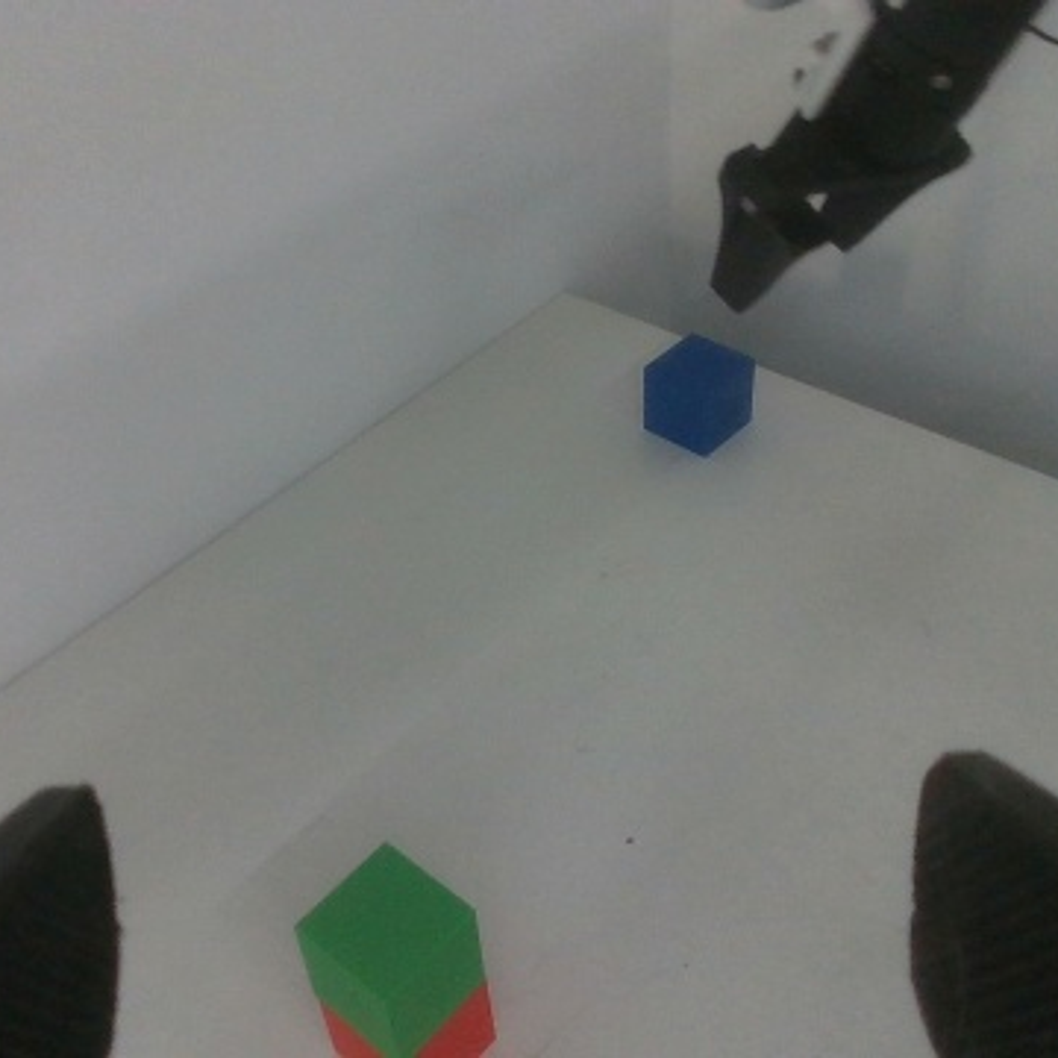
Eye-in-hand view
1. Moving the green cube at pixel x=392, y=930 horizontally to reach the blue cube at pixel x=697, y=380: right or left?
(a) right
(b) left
a
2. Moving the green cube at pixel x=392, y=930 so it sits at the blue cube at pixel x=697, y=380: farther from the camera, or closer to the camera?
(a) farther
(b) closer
a
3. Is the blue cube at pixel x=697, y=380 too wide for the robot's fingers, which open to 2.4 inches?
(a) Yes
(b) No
a
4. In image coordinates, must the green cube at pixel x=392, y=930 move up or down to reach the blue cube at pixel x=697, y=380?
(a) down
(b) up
b
